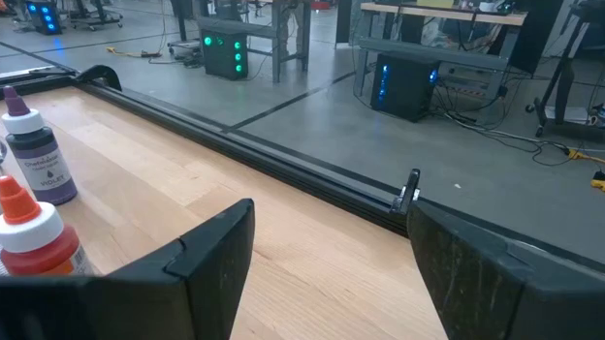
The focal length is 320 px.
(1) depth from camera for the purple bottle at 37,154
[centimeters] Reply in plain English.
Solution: The camera sees the purple bottle at 37,154 at a depth of 29.3 cm.
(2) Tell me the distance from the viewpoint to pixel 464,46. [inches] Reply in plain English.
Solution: The camera sees pixel 464,46 at a depth of 98.6 in.
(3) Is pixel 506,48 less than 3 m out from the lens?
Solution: yes
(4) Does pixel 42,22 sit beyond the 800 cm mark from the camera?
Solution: no
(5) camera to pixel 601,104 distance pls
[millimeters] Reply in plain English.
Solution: Pixel 601,104 sits 2717 mm from the camera.
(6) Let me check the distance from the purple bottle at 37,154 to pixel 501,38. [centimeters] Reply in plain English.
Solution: The distance of the purple bottle at 37,154 from pixel 501,38 is about 293.8 cm.
